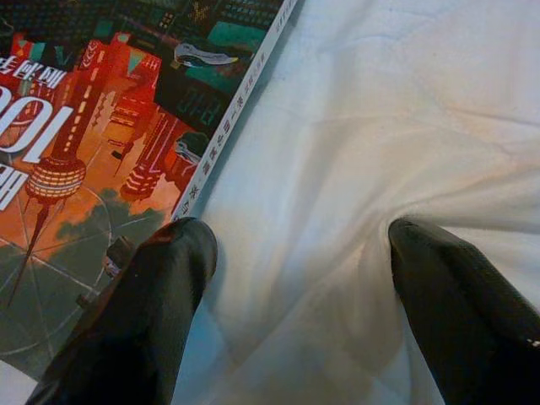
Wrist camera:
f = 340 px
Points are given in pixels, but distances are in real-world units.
> What's the length of the vector from pixel (x=326, y=316) to pixel (x=486, y=175)?
approx. 64 mm
> Tell me how far into the scene pixel (x=527, y=110) sits, measured from the camera.
approx. 113 mm
> Is pixel (x=55, y=124) at less than 66 mm from the camera? (Y/N)
N
> What's the depth to pixel (x=333, y=134)?
approx. 117 mm
> From where this photo was taken, how far away is pixel (x=87, y=240)?
approx. 104 mm
